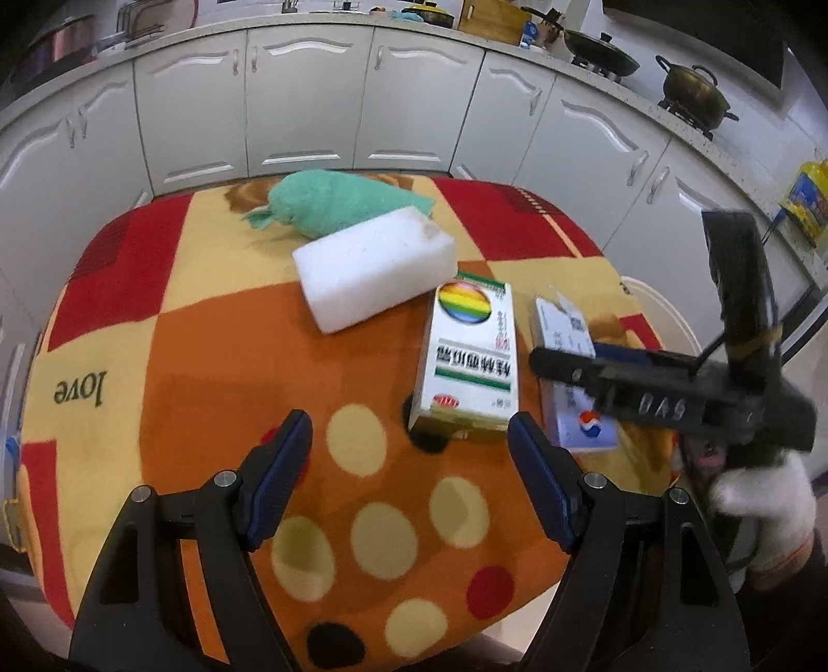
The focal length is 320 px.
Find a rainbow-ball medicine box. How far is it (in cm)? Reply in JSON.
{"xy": [467, 371], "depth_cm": 15.7}
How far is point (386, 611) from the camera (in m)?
0.10
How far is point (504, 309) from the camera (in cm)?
18.8
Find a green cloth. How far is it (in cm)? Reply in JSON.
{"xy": [320, 203], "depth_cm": 20.2}
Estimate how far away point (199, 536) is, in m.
0.05
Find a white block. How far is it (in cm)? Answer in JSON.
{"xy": [369, 266], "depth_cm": 16.3}
